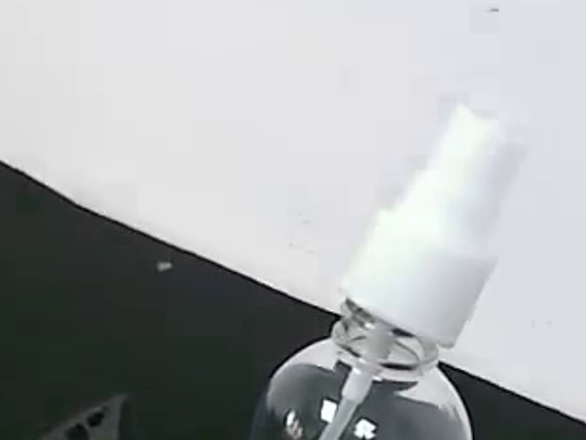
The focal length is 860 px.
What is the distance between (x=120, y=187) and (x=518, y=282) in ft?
0.759

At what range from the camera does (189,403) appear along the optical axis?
0.328 metres

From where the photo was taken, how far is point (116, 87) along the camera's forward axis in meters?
0.482

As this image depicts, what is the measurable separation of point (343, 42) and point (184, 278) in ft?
0.451

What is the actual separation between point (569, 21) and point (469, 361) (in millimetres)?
161

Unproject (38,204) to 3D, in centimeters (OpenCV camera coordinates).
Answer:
(-14.2, -0.9, 46.9)

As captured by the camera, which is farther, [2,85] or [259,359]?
[2,85]

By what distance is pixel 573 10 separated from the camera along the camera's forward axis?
36.7 cm

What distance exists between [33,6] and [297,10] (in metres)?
0.168

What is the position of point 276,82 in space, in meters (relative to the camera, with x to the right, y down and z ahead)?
(-0.008, -0.070, 0.438)

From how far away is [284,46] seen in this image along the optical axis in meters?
0.432

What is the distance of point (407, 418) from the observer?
0.146 m

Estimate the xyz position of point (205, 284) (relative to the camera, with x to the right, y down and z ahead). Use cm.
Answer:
(-4.3, 3.2, 42.1)

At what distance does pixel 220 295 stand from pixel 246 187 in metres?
0.073

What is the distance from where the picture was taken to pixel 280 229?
0.457m

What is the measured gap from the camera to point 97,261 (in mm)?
421

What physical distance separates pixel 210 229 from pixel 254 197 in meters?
0.035

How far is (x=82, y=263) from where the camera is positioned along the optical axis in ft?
1.371

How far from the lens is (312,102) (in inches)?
17.08
